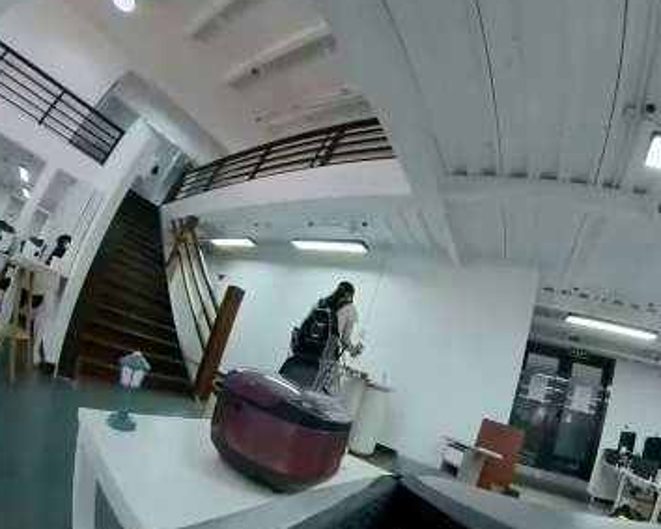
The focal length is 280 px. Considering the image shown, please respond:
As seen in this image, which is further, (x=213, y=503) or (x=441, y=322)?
(x=441, y=322)

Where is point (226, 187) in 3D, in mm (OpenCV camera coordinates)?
(-1582, -1192, 4436)

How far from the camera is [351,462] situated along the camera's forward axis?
0.853 meters

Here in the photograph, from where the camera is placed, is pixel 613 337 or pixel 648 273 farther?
pixel 613 337

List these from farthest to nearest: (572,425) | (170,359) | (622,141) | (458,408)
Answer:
1. (572,425)
2. (170,359)
3. (458,408)
4. (622,141)

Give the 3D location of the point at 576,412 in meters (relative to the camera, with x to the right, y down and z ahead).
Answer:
(4.442, 2.510, 3.430)

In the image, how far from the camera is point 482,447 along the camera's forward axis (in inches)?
81.67

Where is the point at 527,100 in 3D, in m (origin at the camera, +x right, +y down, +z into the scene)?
(1.125, -1.089, 1.436)

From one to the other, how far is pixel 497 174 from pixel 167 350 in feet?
12.350

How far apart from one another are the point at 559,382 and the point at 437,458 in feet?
11.598

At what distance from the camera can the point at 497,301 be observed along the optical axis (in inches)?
110.12

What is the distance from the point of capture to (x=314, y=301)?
4.164 m

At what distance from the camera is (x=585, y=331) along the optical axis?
128.65 inches

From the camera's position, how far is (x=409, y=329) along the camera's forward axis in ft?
10.455

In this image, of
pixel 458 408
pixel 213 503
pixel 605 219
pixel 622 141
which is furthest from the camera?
pixel 458 408

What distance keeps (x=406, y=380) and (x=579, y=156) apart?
270.5cm

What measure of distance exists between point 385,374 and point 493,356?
1.269 metres

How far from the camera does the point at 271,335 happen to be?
14.201 ft

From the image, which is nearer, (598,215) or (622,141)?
(622,141)

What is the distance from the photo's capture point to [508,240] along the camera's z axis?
8.839ft

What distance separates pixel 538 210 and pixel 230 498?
9.253 ft

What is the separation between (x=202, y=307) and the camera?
336.2cm

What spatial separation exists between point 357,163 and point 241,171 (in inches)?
104.75
